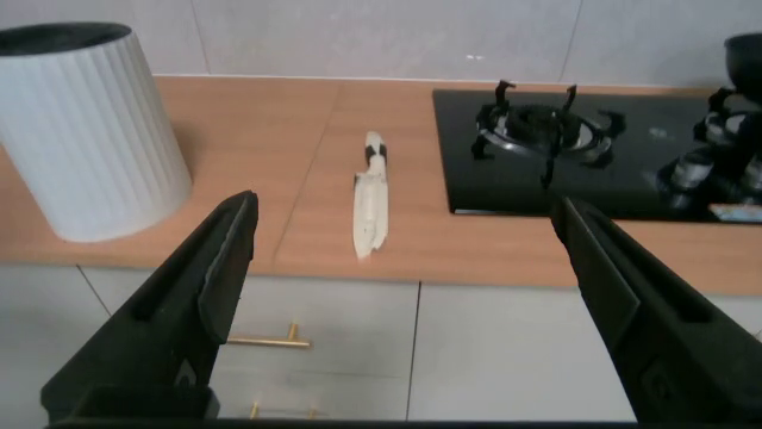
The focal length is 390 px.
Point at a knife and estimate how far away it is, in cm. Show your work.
Position in the image: (372, 209)
Endpoints: (354, 195), (387, 195)
Apparent span = 387 - 354 = 33 px
Actual span ≈ 4.2 cm
Depth = focal length * actual span / apparent span = 390 * 4.2 / 33 = 49.6 cm
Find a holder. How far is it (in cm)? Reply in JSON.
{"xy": [88, 125], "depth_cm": 36.4}
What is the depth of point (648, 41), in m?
0.815
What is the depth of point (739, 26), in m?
0.793
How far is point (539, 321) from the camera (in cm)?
48.1
